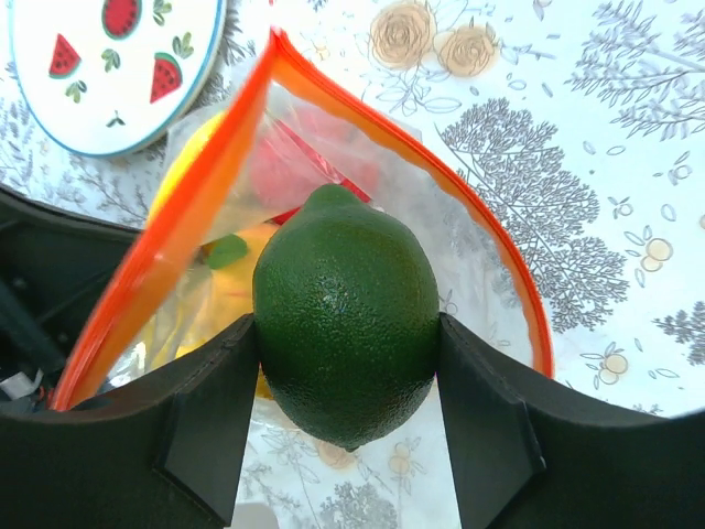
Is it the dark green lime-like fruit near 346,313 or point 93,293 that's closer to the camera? the dark green lime-like fruit near 346,313
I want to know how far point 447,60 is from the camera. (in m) 0.239 m
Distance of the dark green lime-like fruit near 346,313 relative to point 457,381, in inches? 1.4 in
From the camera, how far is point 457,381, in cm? 11.8 cm
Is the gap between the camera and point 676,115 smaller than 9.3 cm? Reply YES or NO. NO
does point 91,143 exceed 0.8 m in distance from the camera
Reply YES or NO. NO
